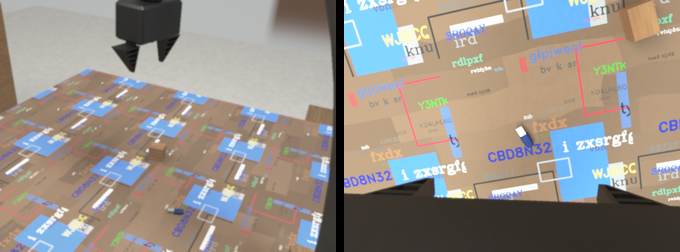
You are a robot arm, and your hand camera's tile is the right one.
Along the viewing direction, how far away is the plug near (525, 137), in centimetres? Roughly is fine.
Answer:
That's 43 centimetres.
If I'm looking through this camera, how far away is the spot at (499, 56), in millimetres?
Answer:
Close to 405 millimetres.
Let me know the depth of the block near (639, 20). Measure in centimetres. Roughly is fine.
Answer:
Somewhere near 35 centimetres.
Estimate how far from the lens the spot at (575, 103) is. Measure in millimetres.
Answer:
Somewhere near 420 millimetres.
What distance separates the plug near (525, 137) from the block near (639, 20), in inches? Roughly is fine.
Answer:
It's about 7 inches.
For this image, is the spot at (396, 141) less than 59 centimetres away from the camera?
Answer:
yes
